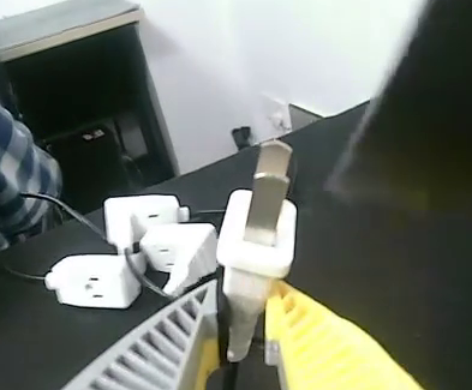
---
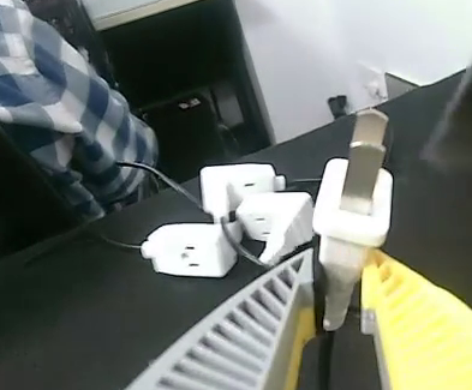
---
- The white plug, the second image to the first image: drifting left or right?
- Left
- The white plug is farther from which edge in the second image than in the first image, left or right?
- Left
